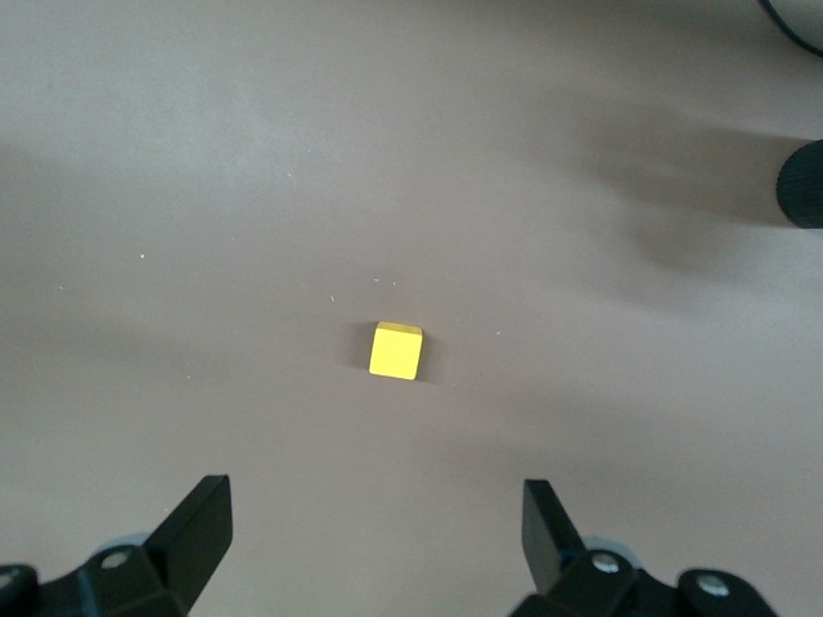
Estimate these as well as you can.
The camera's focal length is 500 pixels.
Q: Tell me if the tool tip is pointed at the yellow block with no more than 3.6 cm of miss.
(A) No
(B) Yes
A: B
Q: would 20 cm of forward travel leave the gripper short of the yellow block
(A) Yes
(B) No
A: A
